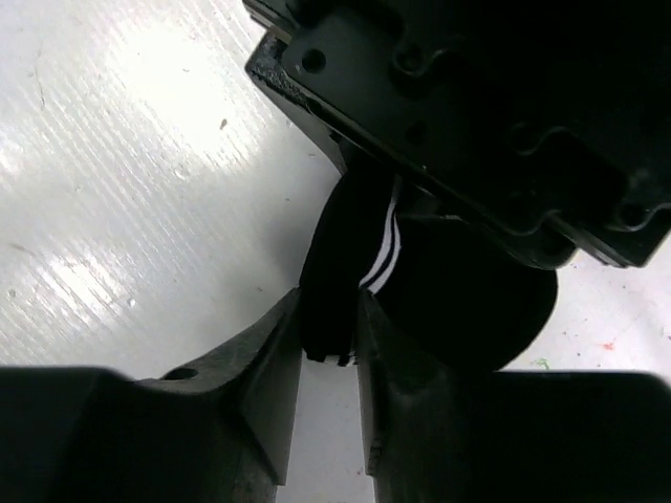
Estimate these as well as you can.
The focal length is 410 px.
Please give distance of the surface at (x=144, y=253) from the surface at (x=360, y=480). Give it in cm. Tell me briefly.
Close to 11.5 cm.
Report the depth difference of the surface at (x=144, y=253) with respect to the surface at (x=302, y=58). Give it in cm. Tell me briefly.
By about 7.4 cm.
Is it the surface at (x=576, y=344) or the surface at (x=93, y=29) that's farther from the camera? Tell me briefly.
The surface at (x=576, y=344) is deeper.
how far away is the surface at (x=360, y=480) from the camera in this shot
Give it in cm. Tell me briefly.
Looks like 15.6 cm.
